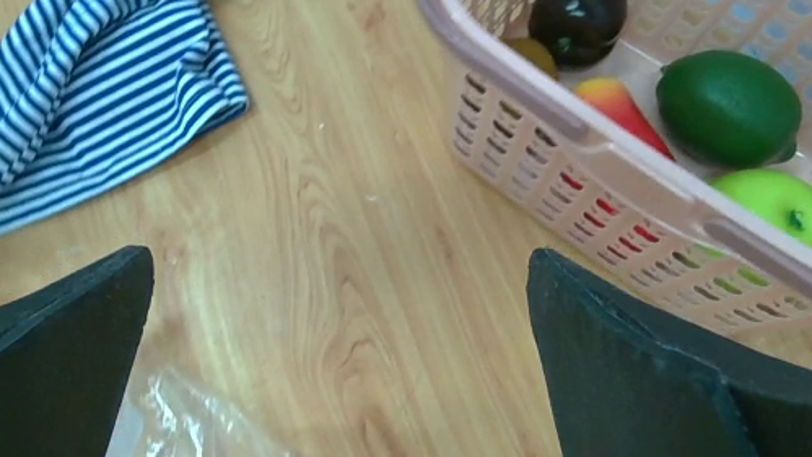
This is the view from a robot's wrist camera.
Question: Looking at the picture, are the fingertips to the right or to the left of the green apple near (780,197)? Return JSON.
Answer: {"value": "left"}

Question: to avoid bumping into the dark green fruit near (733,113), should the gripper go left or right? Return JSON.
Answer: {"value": "left"}

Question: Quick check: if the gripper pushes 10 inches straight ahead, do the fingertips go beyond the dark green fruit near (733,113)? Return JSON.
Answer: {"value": true}

